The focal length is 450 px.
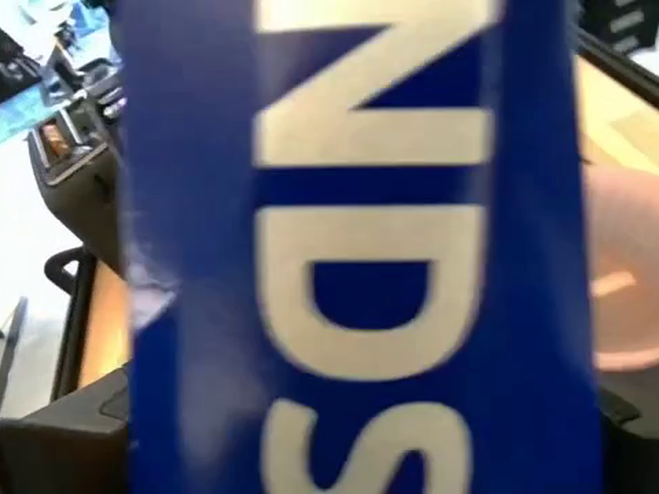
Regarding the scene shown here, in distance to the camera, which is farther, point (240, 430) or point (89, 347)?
point (89, 347)

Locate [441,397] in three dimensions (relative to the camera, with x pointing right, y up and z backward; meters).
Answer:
(0.014, -0.019, -0.058)

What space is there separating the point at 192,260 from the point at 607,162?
51.2 cm

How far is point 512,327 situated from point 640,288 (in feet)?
1.23

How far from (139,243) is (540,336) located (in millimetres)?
53

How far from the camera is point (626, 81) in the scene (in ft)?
1.68

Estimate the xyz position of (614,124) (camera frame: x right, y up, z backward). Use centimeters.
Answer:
(30.0, 13.0, -49.2)

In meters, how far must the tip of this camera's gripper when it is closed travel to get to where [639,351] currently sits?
0.31

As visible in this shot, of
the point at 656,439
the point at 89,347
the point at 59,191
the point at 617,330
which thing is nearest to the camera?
the point at 656,439

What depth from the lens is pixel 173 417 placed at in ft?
0.18

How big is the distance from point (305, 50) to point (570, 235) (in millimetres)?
42

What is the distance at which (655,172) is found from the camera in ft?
1.43

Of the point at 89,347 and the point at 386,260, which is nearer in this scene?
the point at 386,260

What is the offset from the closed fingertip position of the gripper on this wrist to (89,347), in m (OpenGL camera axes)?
(-0.313, -0.111, -0.440)

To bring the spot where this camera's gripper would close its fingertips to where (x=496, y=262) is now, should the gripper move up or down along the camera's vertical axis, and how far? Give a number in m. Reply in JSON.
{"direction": "up", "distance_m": 0.018}

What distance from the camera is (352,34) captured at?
0.06m

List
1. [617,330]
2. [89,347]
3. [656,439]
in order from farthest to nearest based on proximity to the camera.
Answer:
[89,347] → [617,330] → [656,439]

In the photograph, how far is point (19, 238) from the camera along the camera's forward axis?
249.3 centimetres

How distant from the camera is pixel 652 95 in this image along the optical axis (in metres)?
0.48

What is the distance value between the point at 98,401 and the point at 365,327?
0.04 m

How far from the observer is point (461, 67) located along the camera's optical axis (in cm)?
5.8

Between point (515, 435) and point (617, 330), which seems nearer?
point (515, 435)

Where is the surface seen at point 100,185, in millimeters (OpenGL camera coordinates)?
(-252, 67, -471)

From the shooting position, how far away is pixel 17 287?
2210 millimetres

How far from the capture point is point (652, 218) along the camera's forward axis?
37.8cm

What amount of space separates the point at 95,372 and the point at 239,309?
0.56 metres

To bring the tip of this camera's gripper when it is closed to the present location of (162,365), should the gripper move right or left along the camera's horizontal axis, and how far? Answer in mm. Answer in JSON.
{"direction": "left", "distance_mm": 23}
